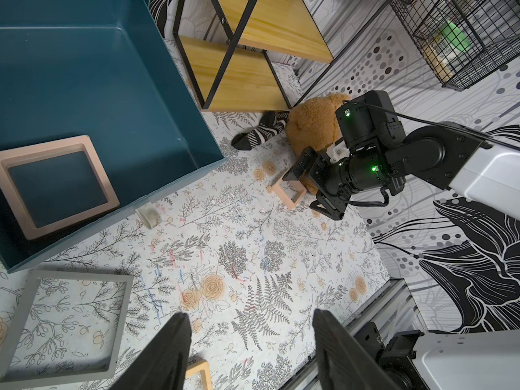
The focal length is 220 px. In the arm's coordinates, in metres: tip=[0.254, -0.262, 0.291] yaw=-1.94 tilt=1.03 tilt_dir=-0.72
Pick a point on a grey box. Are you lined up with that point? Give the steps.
Grey box: at (77, 276)
Where the gripper would land if lowered vertically: (151, 315)
Gap right in the picture ≈ -0.099 m
Gap up in the picture ≈ 0.043 m
Picture right, in the arm's axes = (cos(yaw), sin(yaw)) = (cos(-1.94), sin(-1.94)) = (-0.361, -0.933)
Picture up, in the arm's axes = (-sin(yaw), cos(yaw)) = (0.933, -0.361)
Move = gap right · picture right + gap up · picture up = -0.099 · (-0.361, -0.933) + 0.043 · (0.933, -0.361) = (0.076, 0.077) m
Goal = tip + move = (0.254, -0.262) + (0.076, 0.077) = (0.330, -0.185) m
Distance to move = √(0.076² + 0.077²) = 0.108 m
Lined up (within 0.02 m)? 0.108 ≥ 0.02, so no
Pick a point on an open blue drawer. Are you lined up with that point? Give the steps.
Open blue drawer: at (147, 100)
Where the gripper would land if lowered vertically: (151, 315)
Gap right in the picture ≈ -0.065 m
Gap up in the picture ≈ 0.210 m
Picture right, in the arm's axes = (cos(yaw), sin(yaw)) = (cos(-1.94), sin(-1.94)) = (-0.361, -0.933)
Picture up, in the arm's axes = (-sin(yaw), cos(yaw)) = (0.933, -0.361)
Move = gap right · picture right + gap up · picture up = -0.065 · (-0.361, -0.933) + 0.210 · (0.933, -0.361) = (0.219, -0.015) m
Goal = tip + move = (0.254, -0.262) + (0.219, -0.015) = (0.473, -0.277) m
Distance to move = √(0.219² + (-0.015)²) = 0.220 m
Lined up (within 0.02 m)? 0.220 ≥ 0.02, so no
